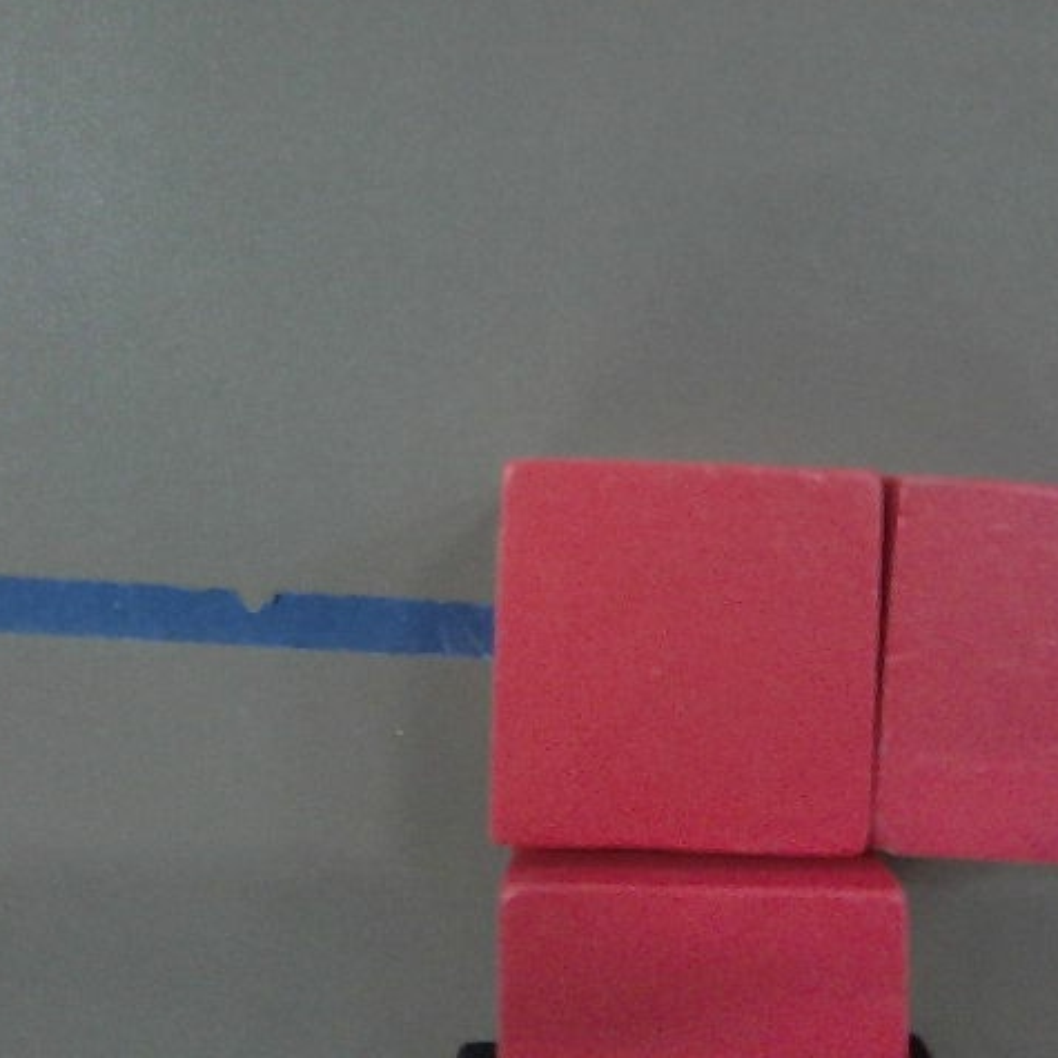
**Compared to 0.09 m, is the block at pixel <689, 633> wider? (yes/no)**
no

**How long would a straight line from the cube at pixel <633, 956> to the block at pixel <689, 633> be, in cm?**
~4.2 cm

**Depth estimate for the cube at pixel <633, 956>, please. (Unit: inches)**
~5.3 in

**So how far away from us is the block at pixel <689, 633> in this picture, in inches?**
~5.5 in

